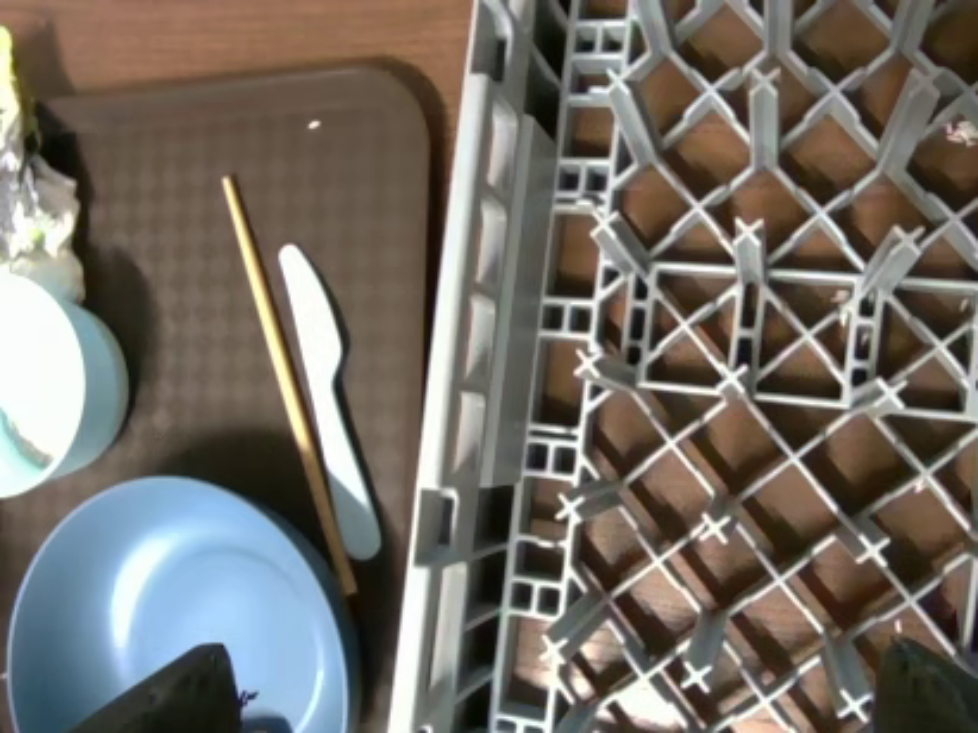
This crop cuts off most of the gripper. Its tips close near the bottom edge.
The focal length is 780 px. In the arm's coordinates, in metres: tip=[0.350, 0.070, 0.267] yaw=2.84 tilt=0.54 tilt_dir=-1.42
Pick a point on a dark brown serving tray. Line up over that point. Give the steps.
Dark brown serving tray: pixel (320, 134)
Going straight down, the gripper lands at: (715, 530)
Offset right in the picture ≈ -0.212 m
Offset up in the picture ≈ 0.209 m
Picture right, in the arm's axes = (cos(yaw), sin(yaw)) = (cos(2.84), sin(2.84)) = (-0.955, 0.297)
Picture up, in the arm's axes = (-sin(yaw), cos(yaw)) = (-0.297, -0.955)
Move = offset right × picture right + offset up × picture up = -0.212 × (-0.955, 0.297) + 0.209 × (-0.297, -0.955) = (0.140, -0.263) m
Target = tip + move = (0.350, 0.070) + (0.140, -0.263) = (0.490, -0.193) m
Length of the move = √(0.140² + (-0.263)²) = 0.298 m
Already lined up (within 0.02 m)? 0.298 ≥ 0.02, so no
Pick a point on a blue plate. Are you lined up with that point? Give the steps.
Blue plate: pixel (167, 572)
Going straight down, the gripper lands at: (715, 530)
Offset right in the picture ≈ -0.302 m
Offset up in the picture ≈ -0.033 m
Picture right, in the arm's axes = (cos(yaw), sin(yaw)) = (cos(2.84), sin(2.84)) = (-0.955, 0.297)
Picture up, in the arm's axes = (-sin(yaw), cos(yaw)) = (-0.297, -0.955)
Move = offset right × picture right + offset up × picture up = -0.302 × (-0.955, 0.297) + (-0.033) × (-0.297, -0.955) = (0.298, -0.058) m
Target = tip + move = (0.350, 0.070) + (0.298, -0.058) = (0.648, 0.012) m
Length of the move = √(0.298² + (-0.058)²) = 0.304 m
Lined up (within 0.02 m)? 0.304 ≥ 0.02, so no
